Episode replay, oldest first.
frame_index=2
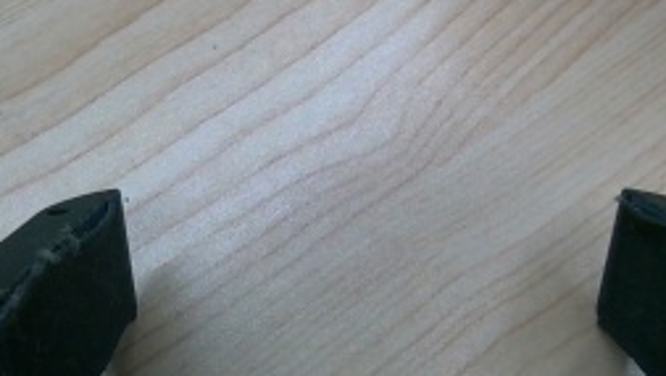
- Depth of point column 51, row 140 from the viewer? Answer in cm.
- Close to 11.4 cm.
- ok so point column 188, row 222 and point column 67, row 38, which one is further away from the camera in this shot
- I think point column 67, row 38.
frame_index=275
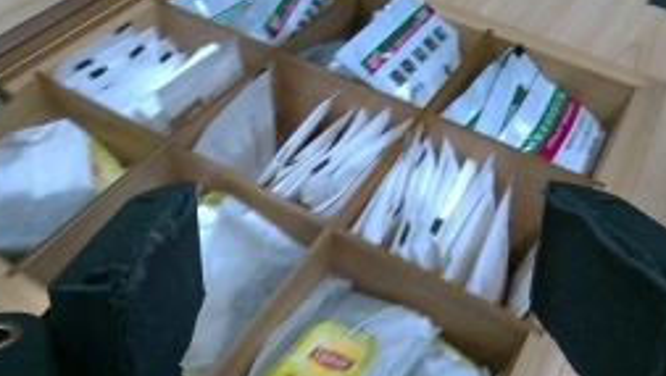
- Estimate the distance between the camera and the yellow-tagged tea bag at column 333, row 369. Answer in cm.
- The camera is 16.3 cm from the yellow-tagged tea bag at column 333, row 369.
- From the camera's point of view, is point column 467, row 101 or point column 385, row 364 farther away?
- It's point column 467, row 101.
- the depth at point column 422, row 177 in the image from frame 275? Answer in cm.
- Estimated at 20.3 cm.
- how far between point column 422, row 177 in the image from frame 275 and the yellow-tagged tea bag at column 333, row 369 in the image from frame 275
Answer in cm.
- Roughly 7.6 cm.
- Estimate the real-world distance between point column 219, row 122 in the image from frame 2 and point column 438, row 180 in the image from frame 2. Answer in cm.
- Looks like 4.5 cm.
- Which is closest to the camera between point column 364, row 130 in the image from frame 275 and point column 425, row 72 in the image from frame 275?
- It's point column 364, row 130 in the image from frame 275.
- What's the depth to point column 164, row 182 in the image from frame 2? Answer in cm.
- Roughly 11.0 cm.
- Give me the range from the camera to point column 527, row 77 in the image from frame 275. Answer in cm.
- Roughly 26.0 cm.
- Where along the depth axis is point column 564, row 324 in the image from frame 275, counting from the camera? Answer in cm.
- 8.8 cm or so.
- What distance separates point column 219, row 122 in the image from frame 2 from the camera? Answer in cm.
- Around 11.7 cm.
